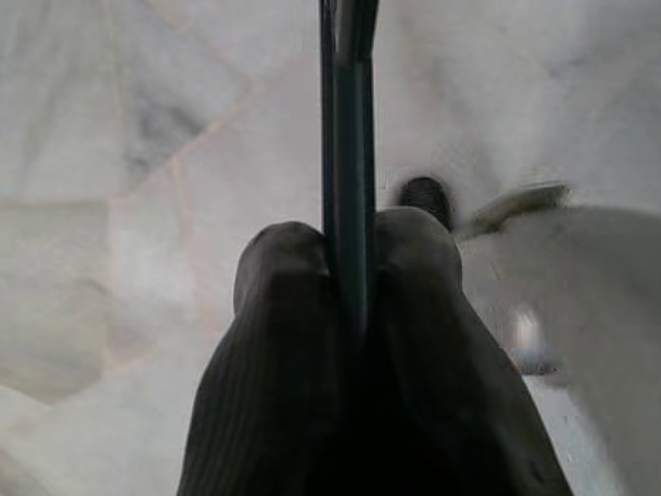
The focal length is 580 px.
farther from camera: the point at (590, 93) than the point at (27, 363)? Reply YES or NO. NO
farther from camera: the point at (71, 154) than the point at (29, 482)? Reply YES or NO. NO
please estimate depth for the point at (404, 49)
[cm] Approx. 61.4 cm
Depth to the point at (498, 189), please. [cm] Approx. 64.1 cm
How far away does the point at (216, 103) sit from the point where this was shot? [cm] Approx. 63.7 cm
